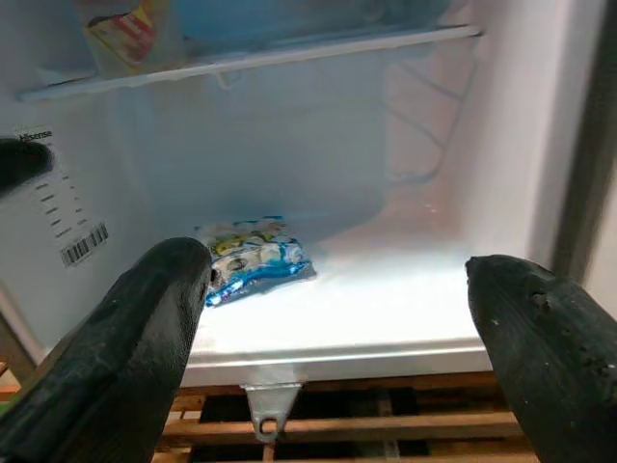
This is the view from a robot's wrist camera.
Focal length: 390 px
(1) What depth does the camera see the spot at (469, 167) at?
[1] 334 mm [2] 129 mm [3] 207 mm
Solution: 1
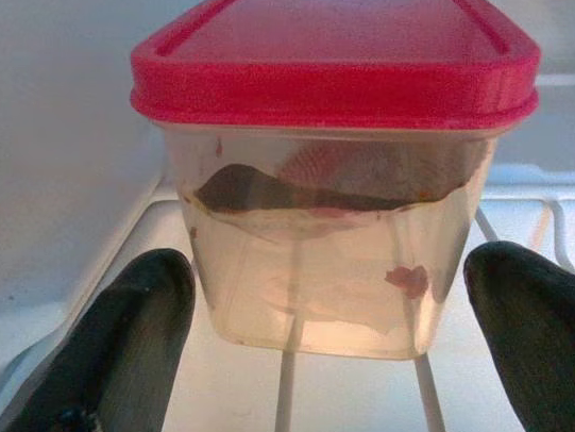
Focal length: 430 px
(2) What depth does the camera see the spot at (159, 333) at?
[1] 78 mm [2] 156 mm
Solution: 1
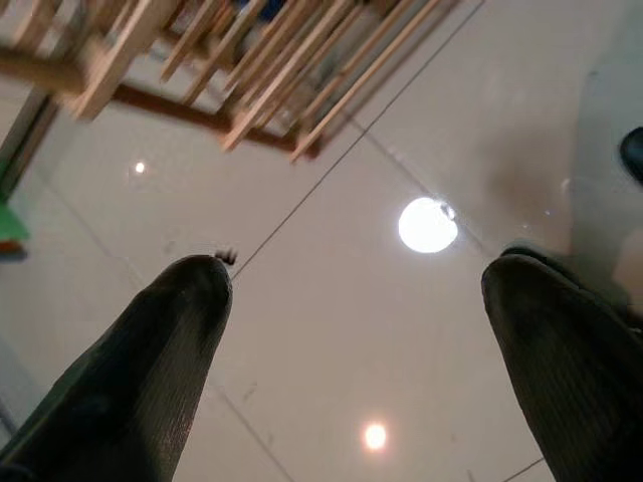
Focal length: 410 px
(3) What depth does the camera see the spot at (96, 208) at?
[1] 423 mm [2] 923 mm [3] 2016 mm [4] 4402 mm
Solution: 2
